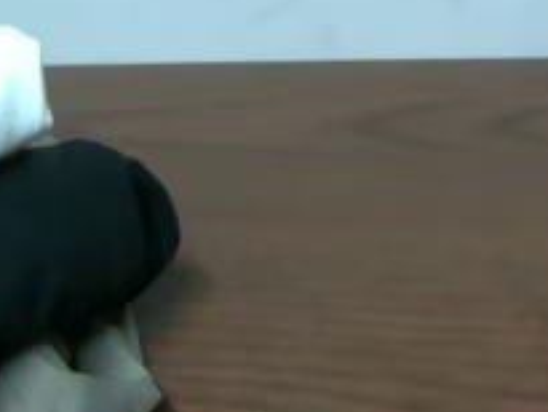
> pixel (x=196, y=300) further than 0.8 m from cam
nope
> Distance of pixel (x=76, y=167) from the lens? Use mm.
316 mm
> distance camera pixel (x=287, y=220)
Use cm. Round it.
45 cm
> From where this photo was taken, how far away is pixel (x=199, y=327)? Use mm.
386 mm
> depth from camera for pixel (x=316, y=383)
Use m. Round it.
0.35 m
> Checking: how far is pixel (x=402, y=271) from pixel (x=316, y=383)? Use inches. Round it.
3 in
